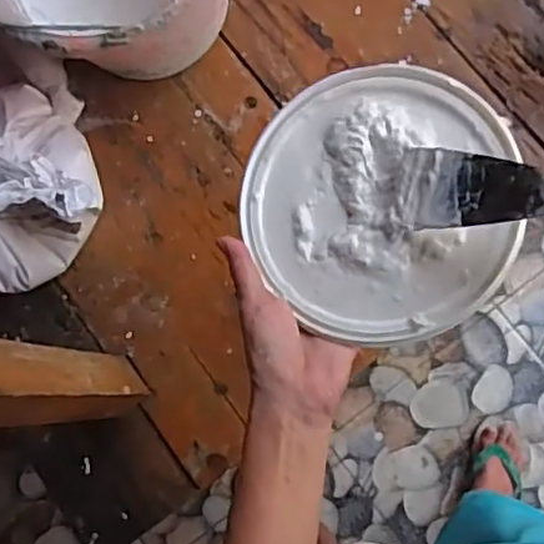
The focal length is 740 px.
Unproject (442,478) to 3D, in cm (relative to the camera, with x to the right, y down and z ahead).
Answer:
(30.7, 37.2, 130.6)

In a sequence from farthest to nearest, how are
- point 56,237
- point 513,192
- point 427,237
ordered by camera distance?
1. point 56,237
2. point 427,237
3. point 513,192

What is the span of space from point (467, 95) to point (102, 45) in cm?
28.2

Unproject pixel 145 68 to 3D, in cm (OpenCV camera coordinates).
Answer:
(-11.9, -19.1, 70.2)

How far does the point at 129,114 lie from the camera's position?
2.416 feet

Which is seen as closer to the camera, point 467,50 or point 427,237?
point 427,237

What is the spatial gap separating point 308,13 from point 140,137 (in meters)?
0.20

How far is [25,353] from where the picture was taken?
492mm

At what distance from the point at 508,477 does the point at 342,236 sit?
3.057ft

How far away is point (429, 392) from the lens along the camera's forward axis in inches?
52.85

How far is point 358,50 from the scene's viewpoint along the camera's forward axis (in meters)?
0.71

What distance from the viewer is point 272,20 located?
72.8cm

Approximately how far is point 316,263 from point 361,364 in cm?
90.9

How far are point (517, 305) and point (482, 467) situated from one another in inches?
11.74

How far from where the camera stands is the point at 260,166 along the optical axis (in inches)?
19.60

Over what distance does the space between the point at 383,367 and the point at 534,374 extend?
26.8cm

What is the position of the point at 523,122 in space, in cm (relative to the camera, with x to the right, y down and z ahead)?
(22.7, -13.4, 67.0)

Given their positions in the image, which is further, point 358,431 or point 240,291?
point 358,431

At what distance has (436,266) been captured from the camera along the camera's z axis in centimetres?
45.9

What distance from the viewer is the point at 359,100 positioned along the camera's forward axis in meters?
0.48

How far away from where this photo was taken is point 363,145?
47.5 cm

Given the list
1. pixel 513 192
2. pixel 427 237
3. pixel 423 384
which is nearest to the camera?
pixel 513 192
